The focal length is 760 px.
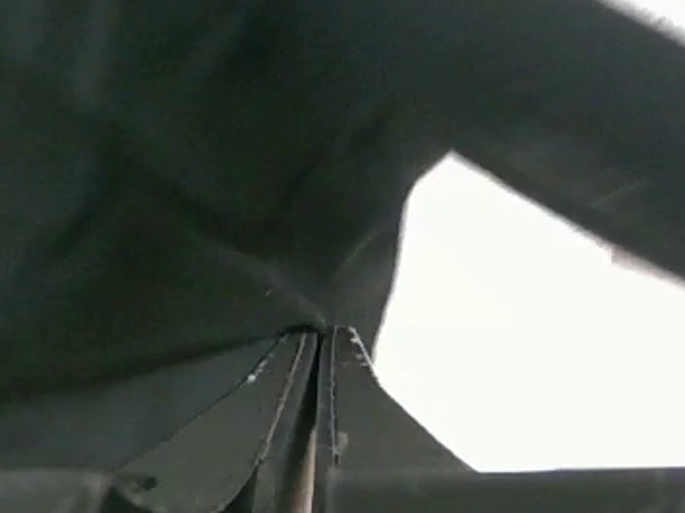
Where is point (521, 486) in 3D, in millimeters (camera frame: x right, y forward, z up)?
(8, 33, -10)

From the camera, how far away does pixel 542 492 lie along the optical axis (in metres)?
0.033

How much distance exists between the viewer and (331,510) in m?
0.033

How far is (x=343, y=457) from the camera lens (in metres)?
0.080

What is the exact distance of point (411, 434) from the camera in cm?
8.9

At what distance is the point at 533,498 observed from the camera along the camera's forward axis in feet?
0.107

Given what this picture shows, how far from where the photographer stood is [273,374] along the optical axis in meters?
0.112

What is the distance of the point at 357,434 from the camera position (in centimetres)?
8.8

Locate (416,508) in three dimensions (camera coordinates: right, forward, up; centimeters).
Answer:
(0.3, 3.3, -1.1)

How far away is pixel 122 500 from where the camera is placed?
3.4 centimetres

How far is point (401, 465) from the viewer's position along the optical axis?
0.256ft
